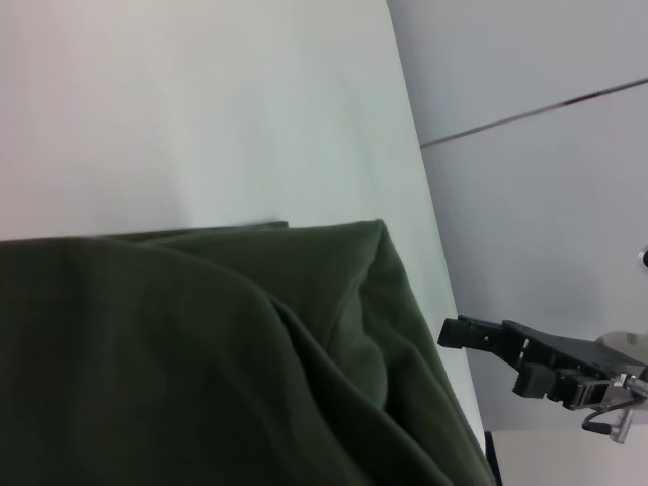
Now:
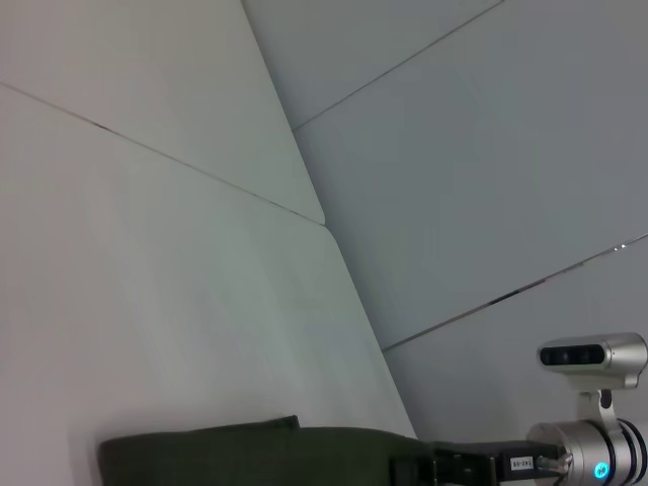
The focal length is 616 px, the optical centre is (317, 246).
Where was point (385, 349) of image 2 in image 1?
[425, 145]
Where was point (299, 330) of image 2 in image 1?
[321, 115]
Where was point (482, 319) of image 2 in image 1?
[546, 122]
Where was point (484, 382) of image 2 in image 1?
[531, 194]
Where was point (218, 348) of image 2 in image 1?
[207, 129]
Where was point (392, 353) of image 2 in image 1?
[433, 152]
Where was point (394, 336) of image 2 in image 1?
[438, 131]
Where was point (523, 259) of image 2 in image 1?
[616, 54]
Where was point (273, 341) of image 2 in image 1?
[285, 126]
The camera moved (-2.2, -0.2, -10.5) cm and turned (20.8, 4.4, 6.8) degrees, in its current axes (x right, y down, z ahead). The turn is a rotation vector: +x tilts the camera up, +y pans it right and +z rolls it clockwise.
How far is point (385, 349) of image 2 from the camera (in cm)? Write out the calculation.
Same point in image 1: (425, 145)
Lens distortion: small
With the camera's turn undone = (425, 145) rotated by (-20.8, -4.4, -6.8) degrees = (377, 361)
Parallax in y = 361 − 349 = 12 px
Pixels from centre = 361 − 246 = 115 px
Depth = (focal length × move down − pixels from centre × move ahead) ÷ parallax = (616 × (-0.2) − 115 × (-10.5)) ÷ 12 = (-123.2 − (-1207.5)) ÷ 12 = 1084.3 ÷ 12 = 90.4 cm
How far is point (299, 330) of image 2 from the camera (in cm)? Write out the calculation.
Same point in image 1: (321, 115)
Lens distortion: small
With the camera's turn undone = (321, 115) rotated by (-20.8, -4.4, -6.8) degrees = (271, 344)
Parallax in x = 271 − 299 = -28 px
Pixels from centre = 271 − 317 = -46 px
Depth = (focal length × move right − pixels from centre × move ahead) ÷ parallax = (616 × (-2.2) − (-46) × (-10.5)) ÷ (-28) = (-1355.2 − 483) ÷ (-28) = -1838.2 ÷ (-28) = 65.7 cm
